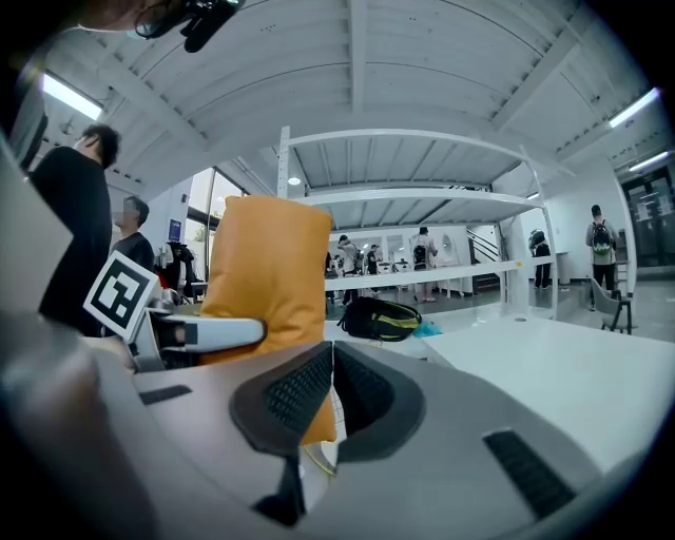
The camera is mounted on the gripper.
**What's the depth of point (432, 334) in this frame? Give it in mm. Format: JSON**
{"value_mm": 764}

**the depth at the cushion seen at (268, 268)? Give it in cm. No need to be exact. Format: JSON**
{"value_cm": 16}

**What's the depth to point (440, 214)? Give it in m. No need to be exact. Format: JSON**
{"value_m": 1.06}

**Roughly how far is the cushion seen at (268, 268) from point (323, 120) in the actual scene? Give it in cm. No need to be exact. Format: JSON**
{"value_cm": 198}

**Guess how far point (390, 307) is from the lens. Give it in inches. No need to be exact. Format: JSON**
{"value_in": 35}

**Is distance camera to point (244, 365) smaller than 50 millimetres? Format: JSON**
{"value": false}

